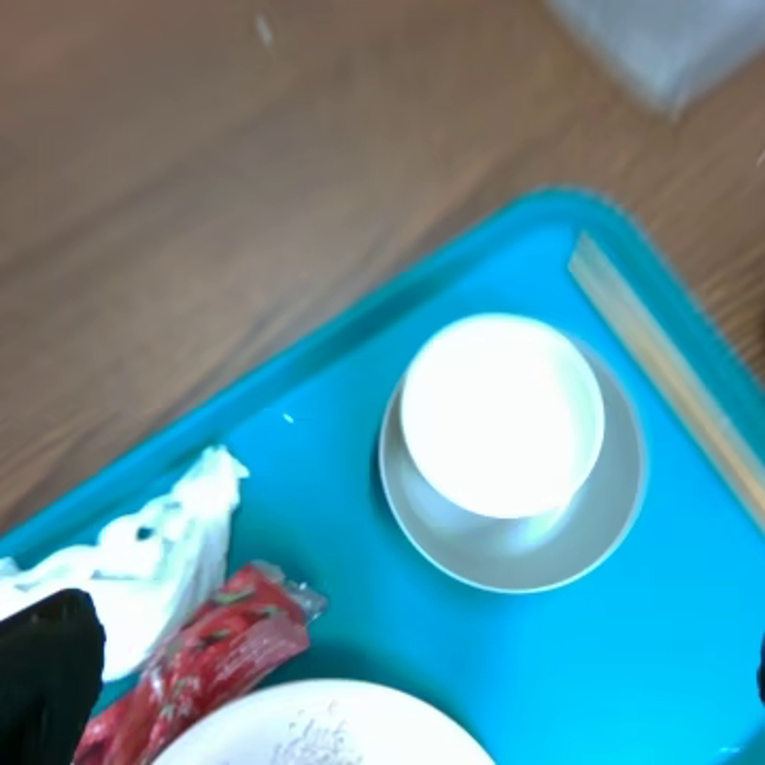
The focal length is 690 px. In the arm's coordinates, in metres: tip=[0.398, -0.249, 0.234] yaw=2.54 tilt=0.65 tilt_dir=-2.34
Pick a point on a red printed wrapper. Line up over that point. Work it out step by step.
Red printed wrapper: at (243, 636)
Going straight down, the gripper lands at: (365, 546)
Offset right in the image ≈ -0.052 m
Offset up in the image ≈ -0.037 m
Image right, in the arm's axes = (cos(yaw), sin(yaw)) = (cos(2.54), sin(2.54)) = (-0.824, 0.566)
Image up, in the arm's axes = (-sin(yaw), cos(yaw)) = (-0.566, -0.824)
Move = offset right × image right + offset up × image up = -0.052 × (-0.824, 0.566) + (-0.037) × (-0.566, -0.824) = (0.064, 0.001) m
New position = tip + move = (0.398, -0.249) + (0.064, 0.001) = (0.462, -0.248) m
Length of the move = √(0.064² + 0.001²) = 0.064 m
Lined up already (within 0.02 m)? 0.064 ≥ 0.02, so no
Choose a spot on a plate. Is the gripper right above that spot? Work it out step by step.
Plate: at (313, 721)
Going straight down, the gripper lands at: (365, 546)
Offset right in the image ≈ -0.022 m
Offset up in the image ≈ -0.076 m
Image right, in the arm's axes = (cos(yaw), sin(yaw)) = (cos(2.54), sin(2.54)) = (-0.824, 0.566)
Image up, in the arm's axes = (-sin(yaw), cos(yaw)) = (-0.566, -0.824)
Move = offset right × image right + offset up × image up = -0.022 × (-0.824, 0.566) + (-0.076) × (-0.566, -0.824) = (0.061, 0.050) m
New position = tip + move = (0.398, -0.249) + (0.061, 0.050) = (0.459, -0.199) m
Length of the move = √(0.061² + 0.050²) = 0.079 m
Lined up (within 0.02 m)? 0.079 ≥ 0.02, so no
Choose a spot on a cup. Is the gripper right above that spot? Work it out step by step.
Cup: at (502, 400)
Going straight down, the gripper lands at: (365, 546)
Offset right in the image ≈ 0.046 m
Offset up in the image ≈ 0.058 m
Image right, in the arm's axes = (cos(yaw), sin(yaw)) = (cos(2.54), sin(2.54)) = (-0.824, 0.566)
Image up, in the arm's axes = (-sin(yaw), cos(yaw)) = (-0.566, -0.824)
Move = offset right × image right + offset up × image up = 0.046 × (-0.824, 0.566) + 0.058 × (-0.566, -0.824) = (-0.071, -0.022) m
New position = tip + move = (0.398, -0.249) + (-0.071, -0.022) = (0.327, -0.271) m
Length of the move = √((-0.071)² + (-0.022)²) = 0.074 m
Lined up (within 0.02 m)? 0.074 ≥ 0.02, so no
